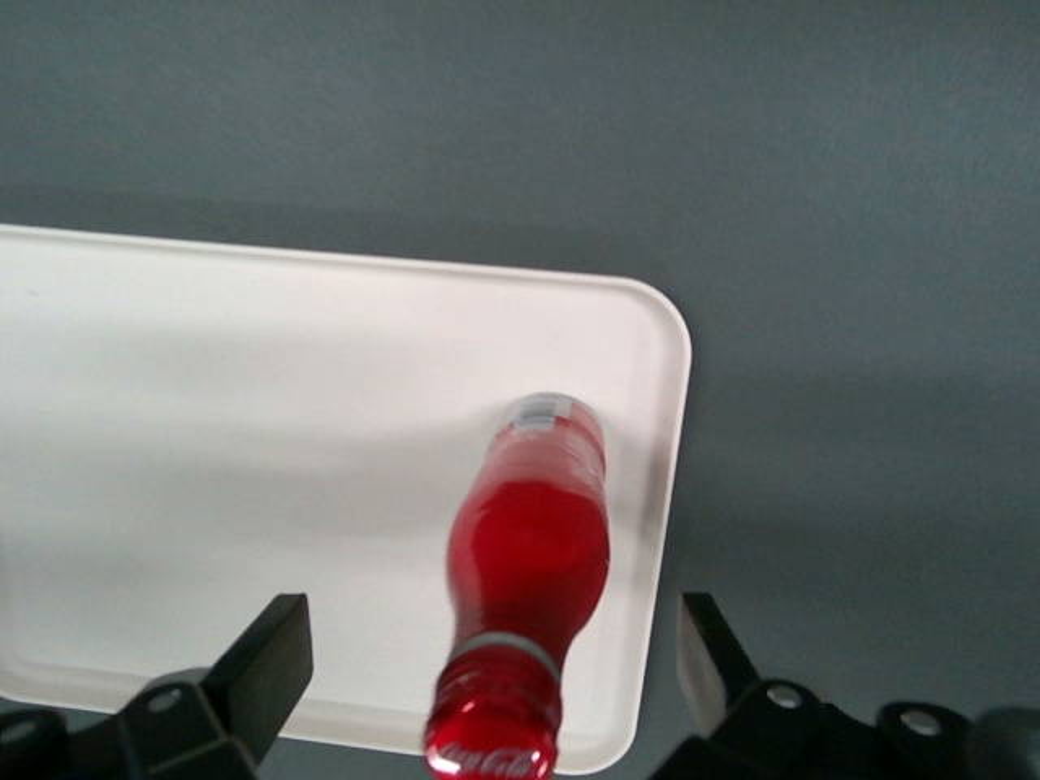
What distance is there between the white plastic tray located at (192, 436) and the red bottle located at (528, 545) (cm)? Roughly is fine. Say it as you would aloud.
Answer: Twenty-three centimetres.
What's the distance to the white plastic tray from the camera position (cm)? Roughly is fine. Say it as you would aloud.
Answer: Thirty-two centimetres.
